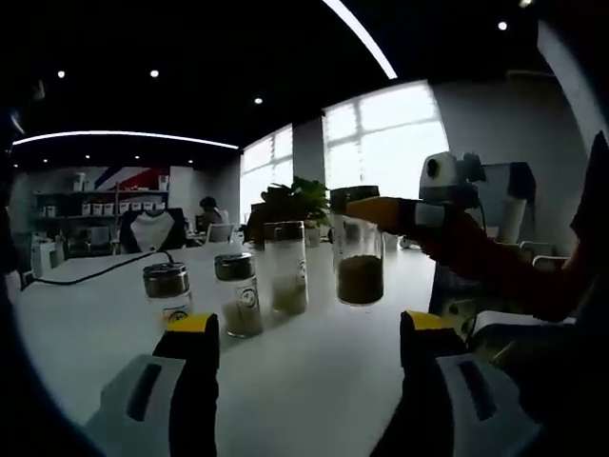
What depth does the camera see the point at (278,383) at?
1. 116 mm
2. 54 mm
1
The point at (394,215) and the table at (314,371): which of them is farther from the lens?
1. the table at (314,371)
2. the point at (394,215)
2
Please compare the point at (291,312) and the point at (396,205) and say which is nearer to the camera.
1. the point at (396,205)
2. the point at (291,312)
1
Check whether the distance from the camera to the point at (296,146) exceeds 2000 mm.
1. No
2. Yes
2
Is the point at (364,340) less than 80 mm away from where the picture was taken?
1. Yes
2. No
2
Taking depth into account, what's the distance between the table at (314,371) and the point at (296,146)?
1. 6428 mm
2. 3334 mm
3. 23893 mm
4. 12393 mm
2
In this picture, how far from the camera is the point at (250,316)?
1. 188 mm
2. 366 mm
1
